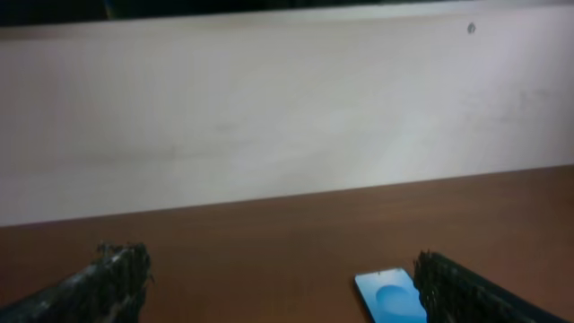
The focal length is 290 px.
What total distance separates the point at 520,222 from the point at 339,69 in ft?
1.423

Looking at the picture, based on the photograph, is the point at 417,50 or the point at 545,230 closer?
the point at 545,230

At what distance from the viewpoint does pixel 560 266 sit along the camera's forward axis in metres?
0.407

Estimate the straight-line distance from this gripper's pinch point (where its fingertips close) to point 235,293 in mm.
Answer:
345

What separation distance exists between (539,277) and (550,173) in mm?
433

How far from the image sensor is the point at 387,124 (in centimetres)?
63.9

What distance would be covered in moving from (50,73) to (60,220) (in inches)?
12.21

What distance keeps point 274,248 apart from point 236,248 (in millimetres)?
66

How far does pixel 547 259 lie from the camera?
420mm

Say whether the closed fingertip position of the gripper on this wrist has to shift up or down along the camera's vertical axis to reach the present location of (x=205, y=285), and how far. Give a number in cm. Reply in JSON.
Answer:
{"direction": "down", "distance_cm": 14.4}

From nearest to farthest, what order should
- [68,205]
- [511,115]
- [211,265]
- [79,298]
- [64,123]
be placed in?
1. [79,298]
2. [211,265]
3. [64,123]
4. [68,205]
5. [511,115]

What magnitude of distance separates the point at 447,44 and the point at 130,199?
2.443 ft

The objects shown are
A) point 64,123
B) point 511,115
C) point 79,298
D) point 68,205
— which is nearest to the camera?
point 79,298

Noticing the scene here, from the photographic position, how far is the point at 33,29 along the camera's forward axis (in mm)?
511

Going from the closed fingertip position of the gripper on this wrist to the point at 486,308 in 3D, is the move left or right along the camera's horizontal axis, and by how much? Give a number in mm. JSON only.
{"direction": "right", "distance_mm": 47}

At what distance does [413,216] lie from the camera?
553 mm

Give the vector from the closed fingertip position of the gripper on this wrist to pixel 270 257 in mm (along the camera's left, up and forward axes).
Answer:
(27, -119, 373)

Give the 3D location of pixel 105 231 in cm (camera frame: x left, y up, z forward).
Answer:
(36.2, -13.9, 57.2)

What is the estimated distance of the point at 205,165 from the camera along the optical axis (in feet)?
2.041

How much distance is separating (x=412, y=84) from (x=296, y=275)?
457 millimetres

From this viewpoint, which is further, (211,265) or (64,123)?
(64,123)

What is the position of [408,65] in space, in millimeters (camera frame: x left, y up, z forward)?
(-251, 200, 603)

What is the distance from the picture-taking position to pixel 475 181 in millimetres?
672

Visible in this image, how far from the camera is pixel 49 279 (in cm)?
44.9

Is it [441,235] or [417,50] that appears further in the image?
[417,50]

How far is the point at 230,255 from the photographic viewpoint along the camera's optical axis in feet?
1.575

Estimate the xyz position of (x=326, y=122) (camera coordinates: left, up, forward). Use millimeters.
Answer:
(-83, 84, 622)
